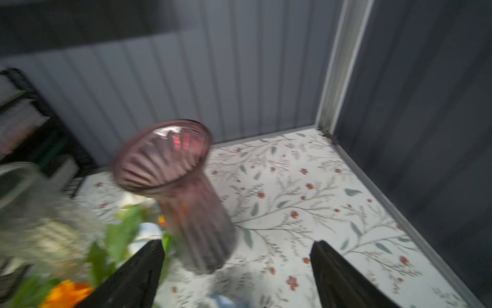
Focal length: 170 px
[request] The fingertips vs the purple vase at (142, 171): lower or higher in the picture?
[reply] In the picture, the fingertips appear lower than the purple vase at (142, 171).
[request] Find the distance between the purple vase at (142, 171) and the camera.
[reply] Roughly 18.0 cm from the viewpoint.
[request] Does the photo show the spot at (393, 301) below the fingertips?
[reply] Yes.
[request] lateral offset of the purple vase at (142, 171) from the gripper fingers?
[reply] 10.6 cm left to line up with the purple vase at (142, 171).
